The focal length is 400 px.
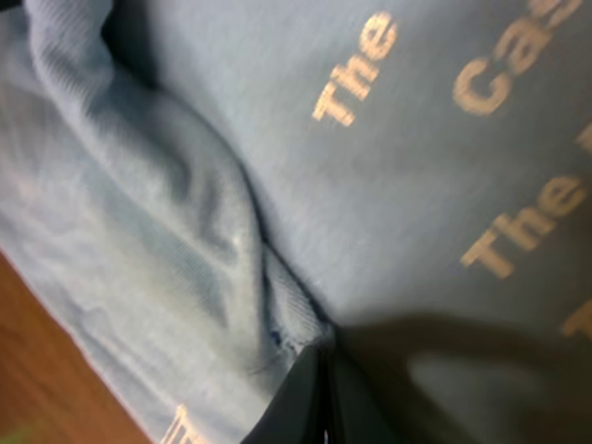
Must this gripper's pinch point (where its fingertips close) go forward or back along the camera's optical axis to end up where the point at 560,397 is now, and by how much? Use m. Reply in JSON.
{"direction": "back", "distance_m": 0.028}

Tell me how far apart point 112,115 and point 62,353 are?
14.2 centimetres

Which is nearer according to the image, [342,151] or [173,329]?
[342,151]

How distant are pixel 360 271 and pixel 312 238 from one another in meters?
0.013

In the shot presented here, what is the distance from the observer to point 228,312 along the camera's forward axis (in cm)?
11.1

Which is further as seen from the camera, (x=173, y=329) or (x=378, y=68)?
(x=173, y=329)

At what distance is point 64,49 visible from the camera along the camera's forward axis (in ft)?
0.319

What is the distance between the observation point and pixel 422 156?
0.229 ft

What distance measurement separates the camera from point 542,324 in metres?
0.066

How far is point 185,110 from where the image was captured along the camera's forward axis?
10.2 centimetres

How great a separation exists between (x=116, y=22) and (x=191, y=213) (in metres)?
0.054

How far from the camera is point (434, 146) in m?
0.068

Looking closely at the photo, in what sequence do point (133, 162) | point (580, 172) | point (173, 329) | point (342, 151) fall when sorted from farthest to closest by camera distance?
point (173, 329) → point (133, 162) → point (342, 151) → point (580, 172)

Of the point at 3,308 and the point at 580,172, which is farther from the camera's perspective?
the point at 3,308

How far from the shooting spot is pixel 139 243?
5.08 inches

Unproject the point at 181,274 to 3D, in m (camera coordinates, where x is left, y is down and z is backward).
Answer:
(0.033, 0.015, -0.121)

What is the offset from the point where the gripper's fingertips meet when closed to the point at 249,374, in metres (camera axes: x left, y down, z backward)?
(0.020, 0.009, -0.020)

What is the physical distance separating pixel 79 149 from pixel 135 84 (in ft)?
0.140

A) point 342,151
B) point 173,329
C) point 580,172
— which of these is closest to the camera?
point 580,172

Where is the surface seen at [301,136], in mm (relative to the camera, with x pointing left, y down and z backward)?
(-1, -18, -84)

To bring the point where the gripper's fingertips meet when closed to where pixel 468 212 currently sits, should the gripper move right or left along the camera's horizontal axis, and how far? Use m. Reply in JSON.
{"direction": "right", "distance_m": 0.024}

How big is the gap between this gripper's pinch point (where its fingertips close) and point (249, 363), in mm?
27

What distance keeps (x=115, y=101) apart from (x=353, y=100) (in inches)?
2.48

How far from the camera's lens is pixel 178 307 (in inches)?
5.05

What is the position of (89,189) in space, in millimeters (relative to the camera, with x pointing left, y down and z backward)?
(68, -11, -138)

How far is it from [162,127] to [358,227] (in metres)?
0.056

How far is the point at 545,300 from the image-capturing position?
6.5 cm
